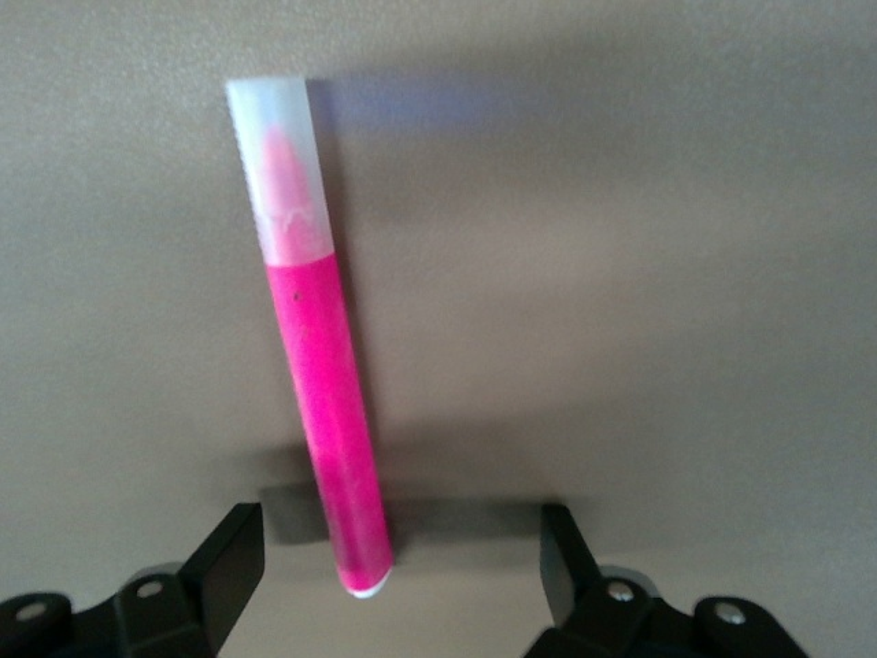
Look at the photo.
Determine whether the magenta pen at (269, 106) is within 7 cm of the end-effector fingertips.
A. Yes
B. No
B. No
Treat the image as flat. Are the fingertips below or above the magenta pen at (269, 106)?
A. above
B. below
B. below
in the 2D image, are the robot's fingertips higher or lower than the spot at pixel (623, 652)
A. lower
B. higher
B. higher
